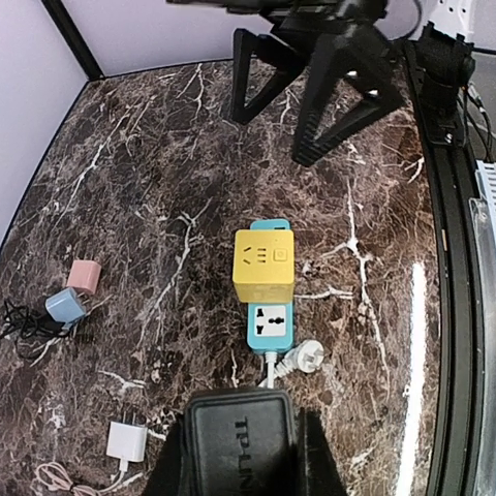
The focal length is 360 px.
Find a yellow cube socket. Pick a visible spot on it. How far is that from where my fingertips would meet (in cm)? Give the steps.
Where the fingertips would meet: at (223, 437), depth ~ 9.2 cm
Yellow cube socket: at (264, 253), depth ~ 34.5 cm
Ahead = object depth - fingertip depth = 34.5 - 9.2 = 25.3 cm
Right of the fingertips ~ 4.5 cm
Down from the fingertips ~ -5.0 cm
Total distance = sqrt(ahead**2 + right**2 + down**2) = sqrt(25.3**2 + 4.5**2 + (-5.0)**2) = 26.2 cm
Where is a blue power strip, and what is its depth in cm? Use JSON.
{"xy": [269, 319], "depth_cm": 37.6}
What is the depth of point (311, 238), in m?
0.439
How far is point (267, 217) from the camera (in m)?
0.470
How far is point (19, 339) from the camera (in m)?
0.481
